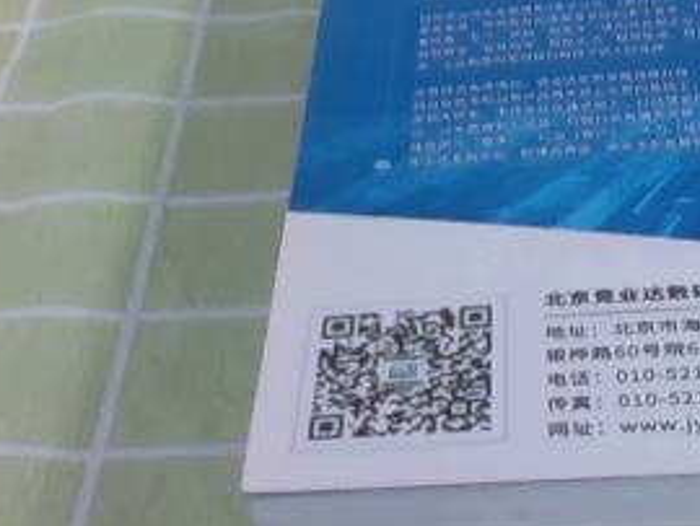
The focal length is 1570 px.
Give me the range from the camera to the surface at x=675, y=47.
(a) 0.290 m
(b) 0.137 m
(a) 0.290 m
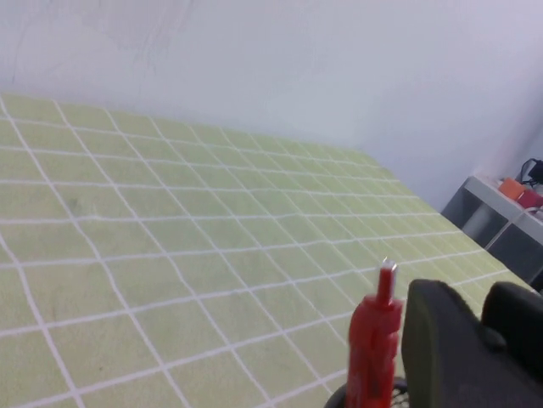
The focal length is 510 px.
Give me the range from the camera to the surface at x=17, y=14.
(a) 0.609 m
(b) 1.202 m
(a) 0.609 m
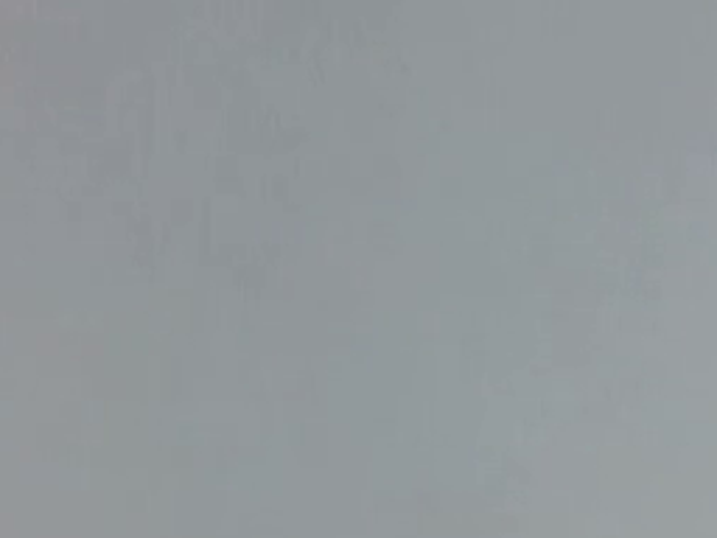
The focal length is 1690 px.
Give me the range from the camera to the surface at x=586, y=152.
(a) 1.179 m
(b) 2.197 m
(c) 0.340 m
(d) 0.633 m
(d) 0.633 m
